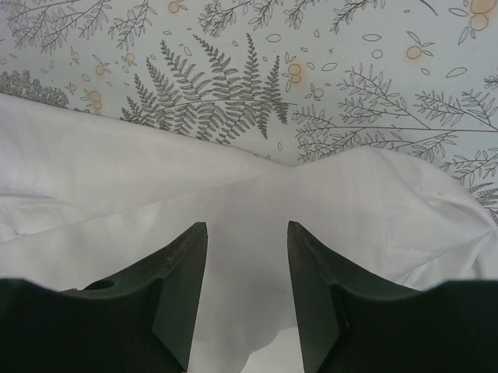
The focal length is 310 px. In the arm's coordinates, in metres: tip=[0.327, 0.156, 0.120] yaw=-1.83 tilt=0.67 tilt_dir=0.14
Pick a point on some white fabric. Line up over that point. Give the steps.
White fabric: pixel (383, 207)
Where the gripper would land: (282, 186)
Gap right in the image ≈ 0.071 m
Gap up in the image ≈ -0.007 m
Image right, in the arm's axes = (cos(yaw), sin(yaw)) = (cos(-1.83), sin(-1.83)) = (-0.256, -0.967)
Image up, in the arm's axes = (-sin(yaw), cos(yaw)) = (0.967, -0.256)
Move = gap right × image right + gap up × image up = 0.071 × (-0.256, -0.967) + (-0.007) × (0.967, -0.256) = (-0.025, -0.067) m
New position = tip + move = (0.327, 0.156) + (-0.025, -0.067) = (0.302, 0.089) m
Length of the move = √((-0.025)² + (-0.067)²) = 0.072 m
Already lined up (within 0.02 m)? 0.072 ≥ 0.02, so no
